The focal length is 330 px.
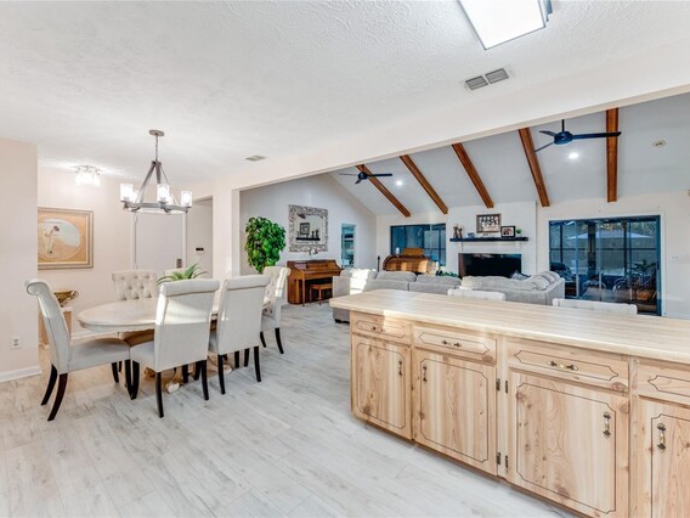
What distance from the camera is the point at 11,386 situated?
305cm

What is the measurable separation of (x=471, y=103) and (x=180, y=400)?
140 inches

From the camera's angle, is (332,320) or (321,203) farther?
(321,203)

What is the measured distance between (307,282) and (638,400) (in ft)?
21.8

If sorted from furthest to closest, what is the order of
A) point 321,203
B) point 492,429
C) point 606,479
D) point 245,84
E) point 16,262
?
point 321,203, point 16,262, point 245,84, point 492,429, point 606,479

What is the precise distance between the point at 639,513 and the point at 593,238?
297 inches

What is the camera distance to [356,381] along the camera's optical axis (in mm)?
2428

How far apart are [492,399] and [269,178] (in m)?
3.89

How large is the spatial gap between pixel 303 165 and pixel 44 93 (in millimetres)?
2549

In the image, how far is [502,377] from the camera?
179 centimetres

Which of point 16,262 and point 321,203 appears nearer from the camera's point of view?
point 16,262

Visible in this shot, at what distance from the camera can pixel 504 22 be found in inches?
71.5

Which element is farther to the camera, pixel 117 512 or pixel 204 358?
pixel 204 358

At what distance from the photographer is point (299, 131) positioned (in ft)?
11.3

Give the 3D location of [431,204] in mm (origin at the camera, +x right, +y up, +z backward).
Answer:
(2416, 1525, -9519)

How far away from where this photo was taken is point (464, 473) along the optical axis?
1971mm

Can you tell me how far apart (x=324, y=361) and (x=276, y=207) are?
471cm

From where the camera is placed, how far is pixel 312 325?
5.59m

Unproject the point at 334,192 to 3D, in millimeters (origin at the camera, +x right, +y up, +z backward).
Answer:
(-315, 1853, -9301)

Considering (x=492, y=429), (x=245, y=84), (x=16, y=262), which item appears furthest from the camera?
(x=16, y=262)

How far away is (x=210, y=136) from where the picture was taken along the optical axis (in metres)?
3.46

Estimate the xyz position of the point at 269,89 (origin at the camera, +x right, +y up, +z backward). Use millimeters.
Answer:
(-585, 1292, -2509)

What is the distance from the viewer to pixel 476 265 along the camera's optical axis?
8.84 m
